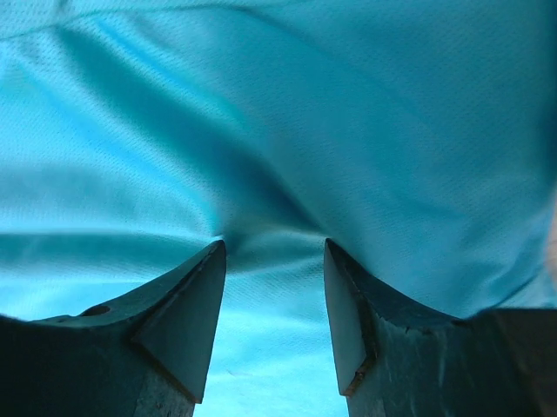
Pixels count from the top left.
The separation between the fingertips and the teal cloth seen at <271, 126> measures six centimetres.
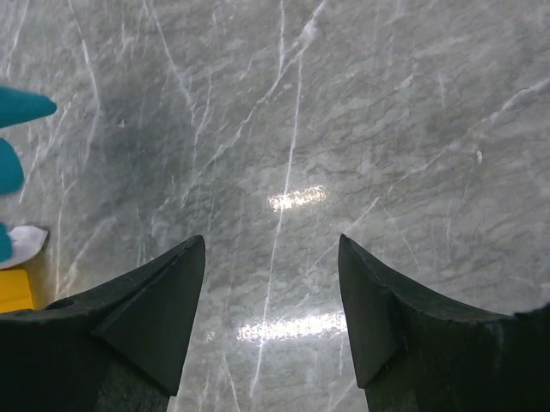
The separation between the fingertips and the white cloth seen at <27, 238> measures forty-one centimetres.
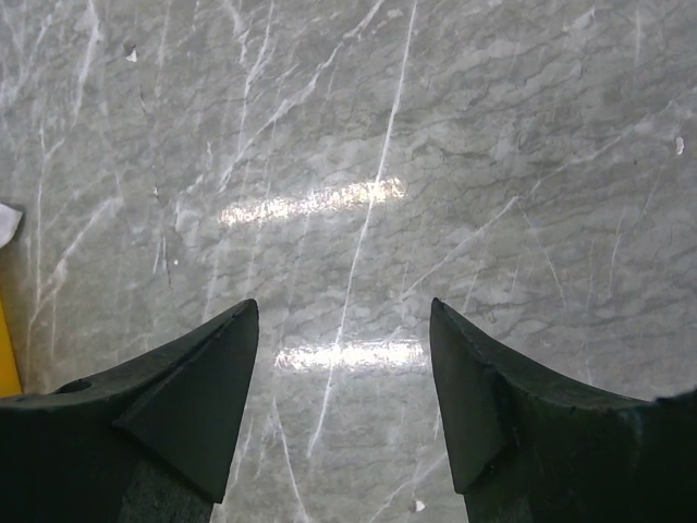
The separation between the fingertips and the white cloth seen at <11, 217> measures thirty-seven centimetres.
